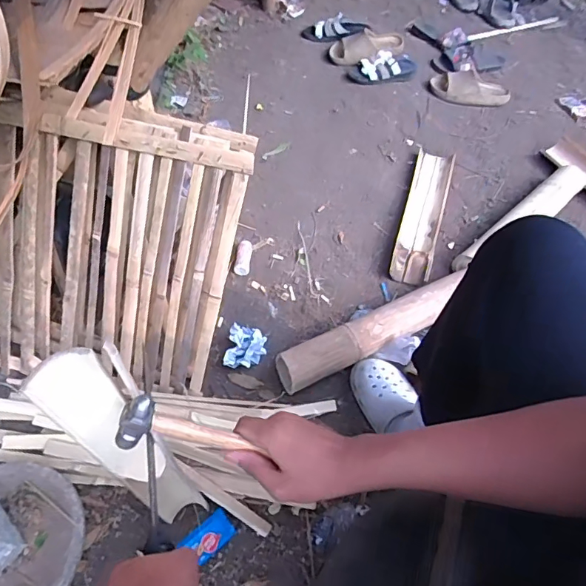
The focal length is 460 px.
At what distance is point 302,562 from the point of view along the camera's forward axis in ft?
2.574

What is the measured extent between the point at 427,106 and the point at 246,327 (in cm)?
101.4

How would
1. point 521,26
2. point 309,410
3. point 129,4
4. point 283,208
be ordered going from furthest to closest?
point 521,26 → point 283,208 → point 309,410 → point 129,4

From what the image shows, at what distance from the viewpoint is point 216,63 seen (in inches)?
60.97

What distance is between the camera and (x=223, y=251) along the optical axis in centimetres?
80.5

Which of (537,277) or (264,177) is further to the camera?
(264,177)

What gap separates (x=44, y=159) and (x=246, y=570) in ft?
2.538

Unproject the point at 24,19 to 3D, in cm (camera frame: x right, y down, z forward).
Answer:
(-26.0, -26.4, 43.3)

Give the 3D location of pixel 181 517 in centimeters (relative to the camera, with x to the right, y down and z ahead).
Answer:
(-19.5, 39.0, 80.6)

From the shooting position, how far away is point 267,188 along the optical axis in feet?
4.216

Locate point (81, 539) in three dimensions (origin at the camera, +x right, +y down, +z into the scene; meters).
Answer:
(-0.338, 0.392, 0.733)

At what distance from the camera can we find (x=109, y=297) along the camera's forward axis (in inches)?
33.30

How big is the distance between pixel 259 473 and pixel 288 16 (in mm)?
1757

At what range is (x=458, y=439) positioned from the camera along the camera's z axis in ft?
1.415

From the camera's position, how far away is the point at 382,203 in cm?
127.1

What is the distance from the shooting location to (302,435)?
1.480 feet

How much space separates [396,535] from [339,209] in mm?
834

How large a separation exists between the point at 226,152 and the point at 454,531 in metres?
0.626

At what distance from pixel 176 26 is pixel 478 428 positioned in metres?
0.667

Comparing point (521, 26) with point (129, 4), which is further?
point (521, 26)

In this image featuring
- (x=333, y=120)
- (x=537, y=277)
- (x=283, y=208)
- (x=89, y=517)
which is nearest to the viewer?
(x=537, y=277)

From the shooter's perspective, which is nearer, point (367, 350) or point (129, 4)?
point (129, 4)

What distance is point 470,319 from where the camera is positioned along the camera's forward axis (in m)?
0.662
